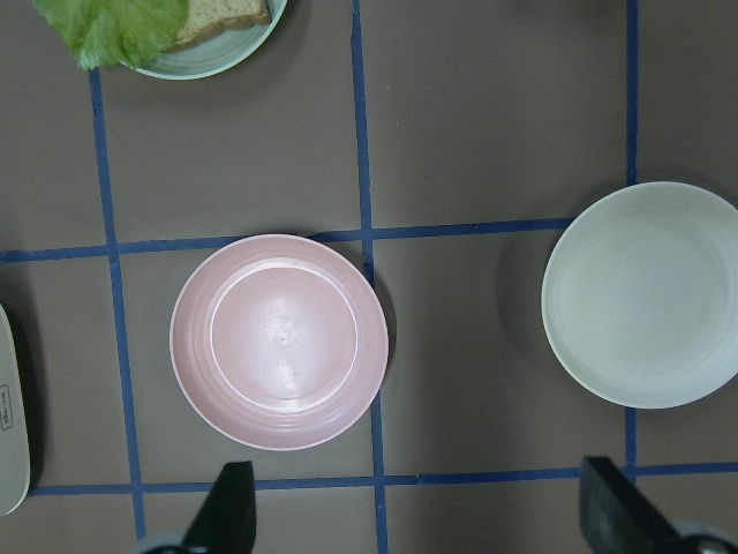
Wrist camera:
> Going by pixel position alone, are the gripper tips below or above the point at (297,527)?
Above
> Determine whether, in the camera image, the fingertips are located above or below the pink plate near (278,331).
Below
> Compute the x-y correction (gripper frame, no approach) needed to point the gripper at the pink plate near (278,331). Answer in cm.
10.5 centimetres to the left, 3.3 centimetres down
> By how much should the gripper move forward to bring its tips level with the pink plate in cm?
Roughly 34.9 centimetres
